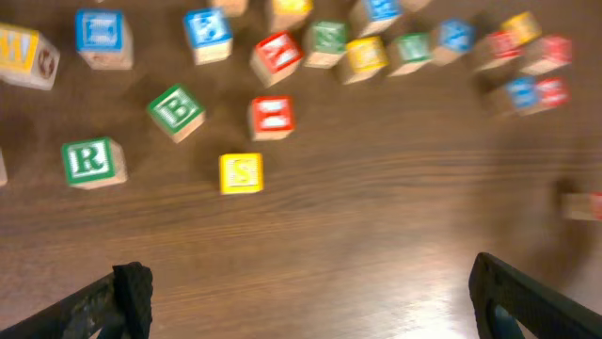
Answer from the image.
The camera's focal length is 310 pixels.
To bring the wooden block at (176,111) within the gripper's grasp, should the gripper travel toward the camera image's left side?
Yes
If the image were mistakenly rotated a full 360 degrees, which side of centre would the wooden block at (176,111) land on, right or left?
Left
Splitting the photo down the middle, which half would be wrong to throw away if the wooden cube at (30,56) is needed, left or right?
Left
